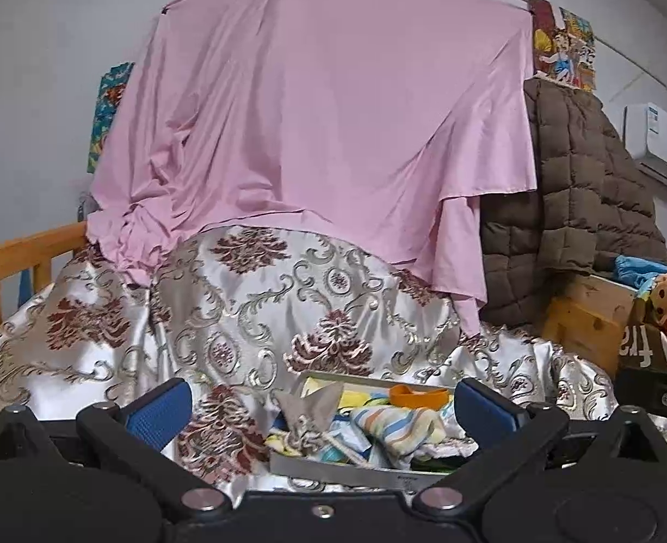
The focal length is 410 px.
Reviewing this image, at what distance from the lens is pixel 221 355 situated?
2.097 ft

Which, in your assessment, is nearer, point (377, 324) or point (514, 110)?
point (377, 324)

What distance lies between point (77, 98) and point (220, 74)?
0.518 metres

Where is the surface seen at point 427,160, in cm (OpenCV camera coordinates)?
(28.5, -33.7, 118.4)

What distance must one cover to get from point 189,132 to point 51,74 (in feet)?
2.011

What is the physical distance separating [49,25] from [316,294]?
1.377m

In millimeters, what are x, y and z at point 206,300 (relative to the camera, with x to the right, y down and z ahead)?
(-229, 51, 709)

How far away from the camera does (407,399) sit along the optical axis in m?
0.609

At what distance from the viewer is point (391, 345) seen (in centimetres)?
77.1

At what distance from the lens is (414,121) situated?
1195 millimetres

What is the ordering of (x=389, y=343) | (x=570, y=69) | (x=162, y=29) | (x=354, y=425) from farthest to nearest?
(x=570, y=69) > (x=162, y=29) > (x=389, y=343) > (x=354, y=425)

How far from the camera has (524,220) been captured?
3.028ft

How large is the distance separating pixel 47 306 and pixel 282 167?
75.1 centimetres

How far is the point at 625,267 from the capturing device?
0.725m

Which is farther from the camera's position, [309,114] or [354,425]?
[309,114]

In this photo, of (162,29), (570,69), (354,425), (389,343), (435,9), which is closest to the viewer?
(354,425)

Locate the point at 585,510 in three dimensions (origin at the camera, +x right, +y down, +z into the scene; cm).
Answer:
(4.1, 3.8, 4.8)

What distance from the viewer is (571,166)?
31.66 inches

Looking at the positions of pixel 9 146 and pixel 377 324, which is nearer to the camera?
pixel 377 324

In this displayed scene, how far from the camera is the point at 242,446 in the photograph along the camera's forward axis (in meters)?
0.470

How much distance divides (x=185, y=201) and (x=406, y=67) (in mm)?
798

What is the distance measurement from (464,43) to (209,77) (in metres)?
0.846

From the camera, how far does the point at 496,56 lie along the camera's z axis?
1.187 meters
